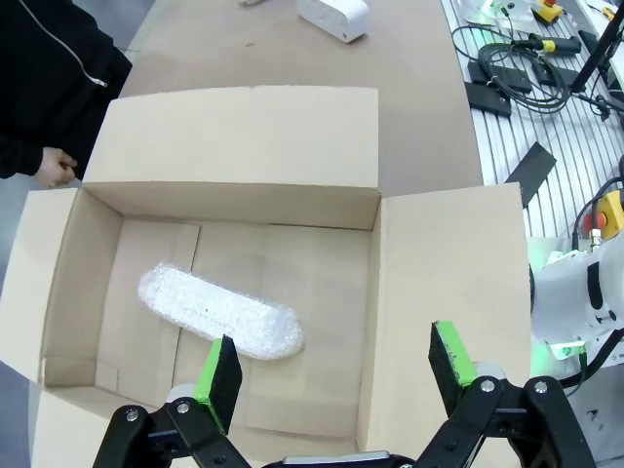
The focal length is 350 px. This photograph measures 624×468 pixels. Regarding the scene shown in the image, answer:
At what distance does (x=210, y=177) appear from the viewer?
342 millimetres

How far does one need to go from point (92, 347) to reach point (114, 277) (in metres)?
0.101

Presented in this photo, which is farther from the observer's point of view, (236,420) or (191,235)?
(191,235)

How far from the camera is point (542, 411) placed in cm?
7.4

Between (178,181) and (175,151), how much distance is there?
3.9cm

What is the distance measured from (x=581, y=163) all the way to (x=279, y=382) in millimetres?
720

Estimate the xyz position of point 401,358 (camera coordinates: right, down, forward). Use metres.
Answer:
(0.075, 0.100, 0.277)

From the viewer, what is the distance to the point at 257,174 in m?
0.338

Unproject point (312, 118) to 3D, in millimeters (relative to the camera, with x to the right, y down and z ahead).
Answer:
(1, -124, 350)

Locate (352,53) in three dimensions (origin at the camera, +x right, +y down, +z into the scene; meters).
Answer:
(0.067, -0.305, 0.523)

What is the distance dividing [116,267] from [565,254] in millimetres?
673

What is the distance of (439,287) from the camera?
0.281 m

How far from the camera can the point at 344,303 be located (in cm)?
39.3

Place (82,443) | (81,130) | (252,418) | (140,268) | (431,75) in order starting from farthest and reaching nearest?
1. (81,130)
2. (431,75)
3. (140,268)
4. (252,418)
5. (82,443)

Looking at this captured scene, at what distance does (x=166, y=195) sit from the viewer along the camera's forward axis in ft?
1.243

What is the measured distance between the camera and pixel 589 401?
1.017 metres

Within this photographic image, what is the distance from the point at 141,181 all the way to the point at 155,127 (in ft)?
0.229

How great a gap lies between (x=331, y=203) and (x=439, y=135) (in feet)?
0.713

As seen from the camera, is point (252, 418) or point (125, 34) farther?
point (125, 34)

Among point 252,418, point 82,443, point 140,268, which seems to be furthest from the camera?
point 140,268

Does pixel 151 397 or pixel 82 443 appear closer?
pixel 82 443

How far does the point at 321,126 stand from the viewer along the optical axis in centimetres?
34.7

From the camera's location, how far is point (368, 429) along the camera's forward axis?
266mm
